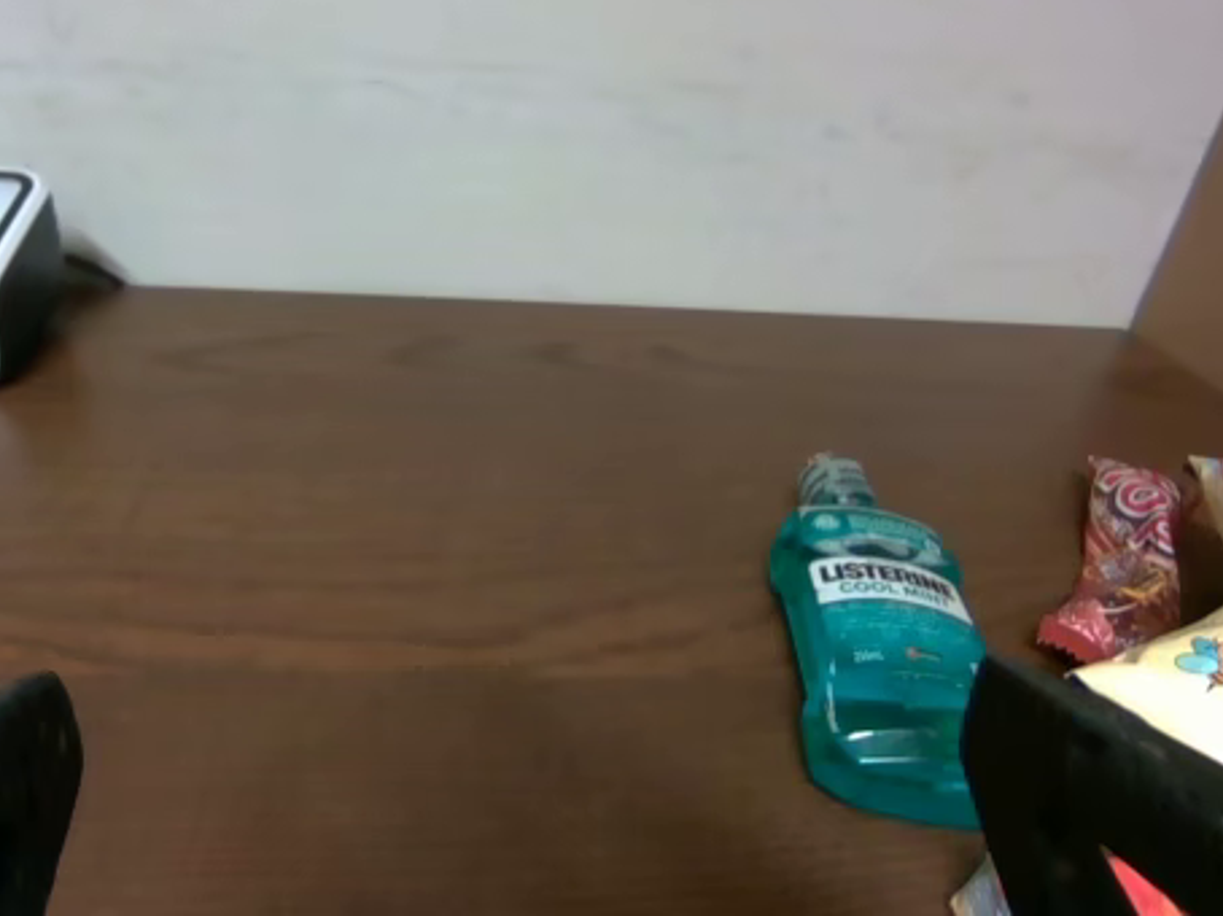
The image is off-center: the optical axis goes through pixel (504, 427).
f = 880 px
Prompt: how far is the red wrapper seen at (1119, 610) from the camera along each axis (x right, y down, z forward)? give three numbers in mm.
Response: [244, 73, 343]

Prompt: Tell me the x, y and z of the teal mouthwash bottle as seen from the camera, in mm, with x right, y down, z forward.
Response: [140, 54, 338]

